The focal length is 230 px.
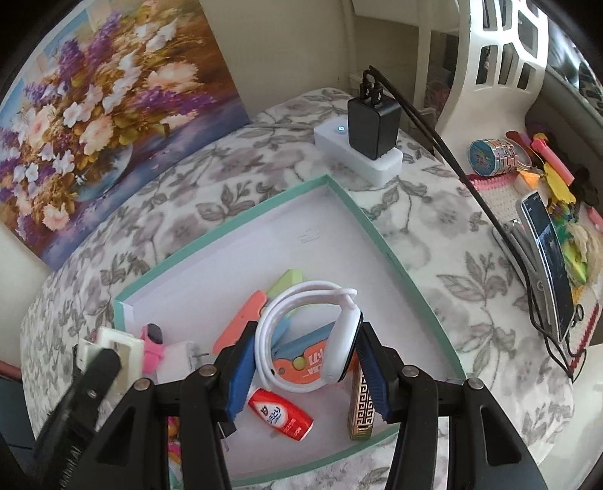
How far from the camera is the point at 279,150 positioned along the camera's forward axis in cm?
29.6

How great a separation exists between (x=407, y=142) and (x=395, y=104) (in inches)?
4.69

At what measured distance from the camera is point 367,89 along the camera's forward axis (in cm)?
16.5

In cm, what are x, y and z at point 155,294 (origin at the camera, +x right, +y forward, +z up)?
(-18.1, 23.4, -3.5)

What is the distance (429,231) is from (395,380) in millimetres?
192

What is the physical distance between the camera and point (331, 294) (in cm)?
11.1

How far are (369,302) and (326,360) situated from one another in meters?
0.11

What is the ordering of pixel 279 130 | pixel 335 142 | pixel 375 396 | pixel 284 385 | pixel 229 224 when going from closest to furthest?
pixel 375 396, pixel 284 385, pixel 229 224, pixel 335 142, pixel 279 130

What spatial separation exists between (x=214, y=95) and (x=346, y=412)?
17.73 inches

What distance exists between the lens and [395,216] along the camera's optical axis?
230 mm

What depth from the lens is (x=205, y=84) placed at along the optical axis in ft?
0.84

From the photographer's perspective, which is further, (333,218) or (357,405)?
(333,218)

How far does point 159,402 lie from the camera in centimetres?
6.0

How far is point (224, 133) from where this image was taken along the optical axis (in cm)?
33.8

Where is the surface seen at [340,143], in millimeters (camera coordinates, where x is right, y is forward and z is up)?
(41, 248, 146)

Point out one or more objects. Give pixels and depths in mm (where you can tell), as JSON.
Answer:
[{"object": "red tube", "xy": [280, 414], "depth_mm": 151}, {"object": "white wristband", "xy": [301, 335]}, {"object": "teal-rimmed tray", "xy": [365, 228], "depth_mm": 207}]

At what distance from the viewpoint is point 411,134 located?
13.18 inches

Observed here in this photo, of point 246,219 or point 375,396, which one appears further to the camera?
point 246,219
